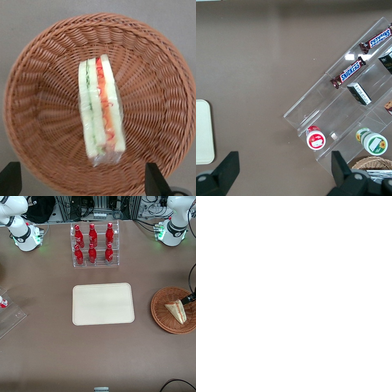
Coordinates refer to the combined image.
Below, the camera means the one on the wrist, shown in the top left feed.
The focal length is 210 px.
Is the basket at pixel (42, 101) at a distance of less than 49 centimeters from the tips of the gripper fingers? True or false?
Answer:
True
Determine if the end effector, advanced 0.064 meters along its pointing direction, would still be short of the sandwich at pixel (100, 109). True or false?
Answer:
True
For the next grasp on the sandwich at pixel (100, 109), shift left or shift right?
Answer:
Hmm, right.
